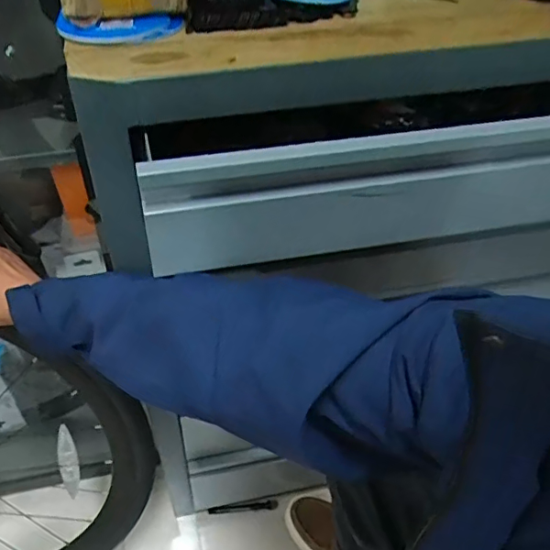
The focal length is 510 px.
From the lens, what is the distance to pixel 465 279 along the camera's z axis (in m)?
0.698

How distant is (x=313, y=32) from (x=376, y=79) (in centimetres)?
7.1

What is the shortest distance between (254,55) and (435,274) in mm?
368

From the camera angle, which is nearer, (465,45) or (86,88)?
(86,88)

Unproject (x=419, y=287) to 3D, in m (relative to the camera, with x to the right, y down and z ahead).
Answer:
(0.185, 0.017, 0.678)

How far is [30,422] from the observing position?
971mm

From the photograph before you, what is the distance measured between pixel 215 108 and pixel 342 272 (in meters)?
0.280

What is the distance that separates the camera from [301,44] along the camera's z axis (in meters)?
0.447

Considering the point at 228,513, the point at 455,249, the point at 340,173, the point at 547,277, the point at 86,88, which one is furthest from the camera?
the point at 228,513

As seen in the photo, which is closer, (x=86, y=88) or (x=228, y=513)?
(x=86, y=88)

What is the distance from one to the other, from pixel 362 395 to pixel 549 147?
0.303 meters

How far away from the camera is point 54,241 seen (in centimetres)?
89.9

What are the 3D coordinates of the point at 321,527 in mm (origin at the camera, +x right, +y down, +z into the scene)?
(82, 449, 884)

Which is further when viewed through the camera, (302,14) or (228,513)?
(228,513)

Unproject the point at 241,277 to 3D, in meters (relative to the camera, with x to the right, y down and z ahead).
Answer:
(-0.030, 0.003, 0.454)

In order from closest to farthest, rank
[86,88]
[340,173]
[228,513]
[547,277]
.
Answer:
[86,88] → [340,173] → [547,277] → [228,513]

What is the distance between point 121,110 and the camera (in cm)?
42.8

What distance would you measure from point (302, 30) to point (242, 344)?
0.262 m

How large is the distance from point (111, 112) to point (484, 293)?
0.319 metres

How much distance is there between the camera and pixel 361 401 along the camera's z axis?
336 millimetres

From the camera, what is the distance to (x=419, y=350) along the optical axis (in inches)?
12.02

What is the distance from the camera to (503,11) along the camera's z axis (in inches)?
19.25

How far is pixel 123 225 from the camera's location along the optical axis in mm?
495
